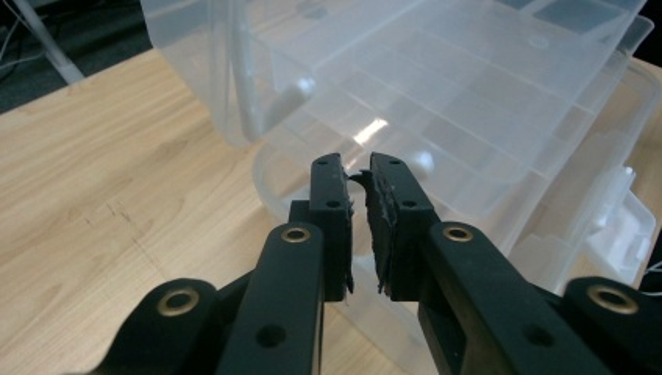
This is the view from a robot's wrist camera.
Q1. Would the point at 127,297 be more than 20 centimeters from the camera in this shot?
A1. yep

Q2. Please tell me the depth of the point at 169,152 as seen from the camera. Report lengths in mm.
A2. 358 millimeters

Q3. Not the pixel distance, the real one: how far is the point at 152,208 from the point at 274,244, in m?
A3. 0.291 meters

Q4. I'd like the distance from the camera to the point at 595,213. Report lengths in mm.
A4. 213 millimeters

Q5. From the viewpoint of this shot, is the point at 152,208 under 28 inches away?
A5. yep

